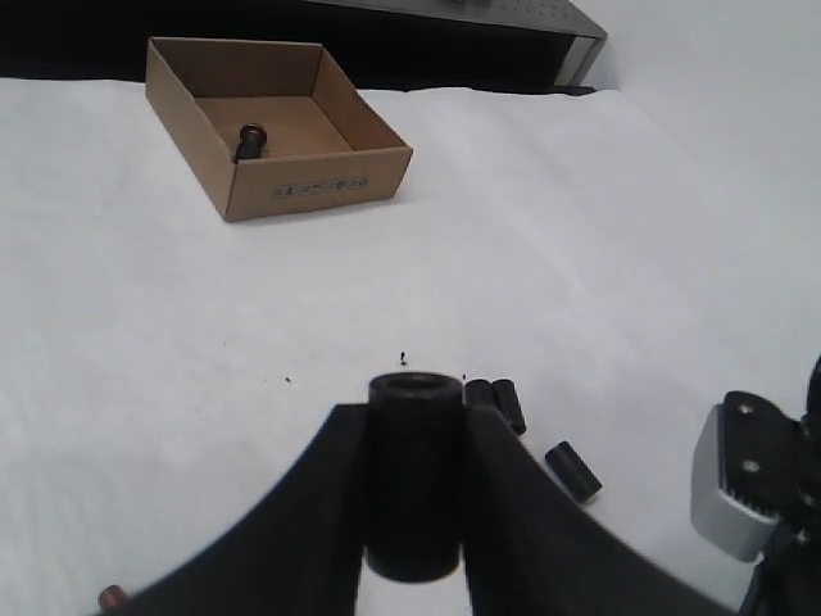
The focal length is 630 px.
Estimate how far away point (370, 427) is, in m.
0.109
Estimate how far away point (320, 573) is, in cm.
6.7
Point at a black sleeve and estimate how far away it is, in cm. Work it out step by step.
Pixel: (414, 487)
Edges: (411, 583), (417, 373)
Size in the image = √((417 - 411)² + (583 - 373)²) = 210 px
Actual size ≈ 3.5 cm
Distance from the camera = focal length · actual size / size in the image = 630 · 3.5 / 210 = 10.5 cm
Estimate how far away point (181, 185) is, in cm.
43.8
